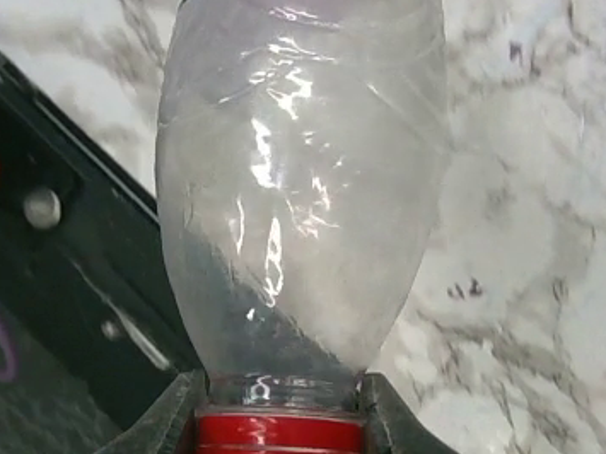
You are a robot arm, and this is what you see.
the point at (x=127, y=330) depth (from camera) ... 45.9 centimeters
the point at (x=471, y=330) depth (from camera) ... 38.3 centimeters
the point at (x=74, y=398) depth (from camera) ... 47.1 centimeters
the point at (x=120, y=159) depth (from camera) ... 47.2 centimeters
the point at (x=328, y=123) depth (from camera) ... 12.1 centimeters
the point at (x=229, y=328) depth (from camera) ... 12.2 centimeters
